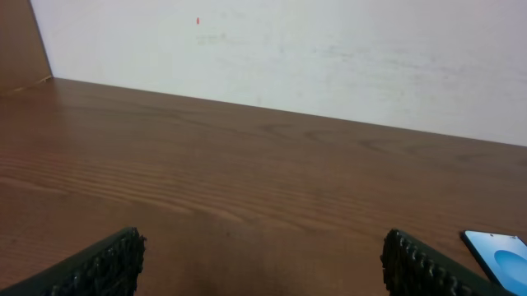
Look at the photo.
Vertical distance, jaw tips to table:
0.165 m.
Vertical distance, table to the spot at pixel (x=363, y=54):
0.148 m.
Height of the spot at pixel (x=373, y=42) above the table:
0.173 m.
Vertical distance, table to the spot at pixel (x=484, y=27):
0.226 m.
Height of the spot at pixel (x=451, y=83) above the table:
0.117 m.
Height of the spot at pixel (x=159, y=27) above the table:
0.143 m.
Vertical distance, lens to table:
0.243 m.
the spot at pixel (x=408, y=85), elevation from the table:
0.099 m.
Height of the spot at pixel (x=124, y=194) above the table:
0.000 m.
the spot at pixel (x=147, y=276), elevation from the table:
0.000 m.
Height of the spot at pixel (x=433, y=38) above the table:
0.197 m.
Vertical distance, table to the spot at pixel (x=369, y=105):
0.042 m.
